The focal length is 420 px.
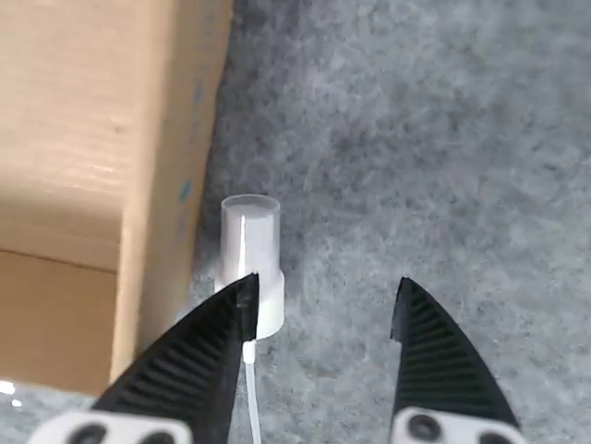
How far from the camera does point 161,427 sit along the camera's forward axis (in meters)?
0.073

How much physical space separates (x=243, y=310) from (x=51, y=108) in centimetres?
8.6

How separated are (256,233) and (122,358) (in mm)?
50

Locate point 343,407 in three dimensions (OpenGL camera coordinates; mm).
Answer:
(16, -75, -170)

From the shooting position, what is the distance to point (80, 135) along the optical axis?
0.429 feet

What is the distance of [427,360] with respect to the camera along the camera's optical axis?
0.313ft

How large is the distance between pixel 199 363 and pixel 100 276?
0.235ft

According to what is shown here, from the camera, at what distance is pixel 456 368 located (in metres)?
0.092

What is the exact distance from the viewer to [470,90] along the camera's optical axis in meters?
0.123

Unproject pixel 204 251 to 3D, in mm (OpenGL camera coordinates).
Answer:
(-34, -10, -144)

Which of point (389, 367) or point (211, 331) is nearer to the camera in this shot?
point (211, 331)

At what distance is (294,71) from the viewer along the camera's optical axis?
122 mm

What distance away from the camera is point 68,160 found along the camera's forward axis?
13.4cm

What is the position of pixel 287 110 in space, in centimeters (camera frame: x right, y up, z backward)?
(-0.5, 3.4, -12.6)

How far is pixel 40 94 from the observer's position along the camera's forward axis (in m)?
0.127

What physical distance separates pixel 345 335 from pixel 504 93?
9.6 centimetres

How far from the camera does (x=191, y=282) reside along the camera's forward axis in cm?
14.9

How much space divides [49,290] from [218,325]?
0.067 m
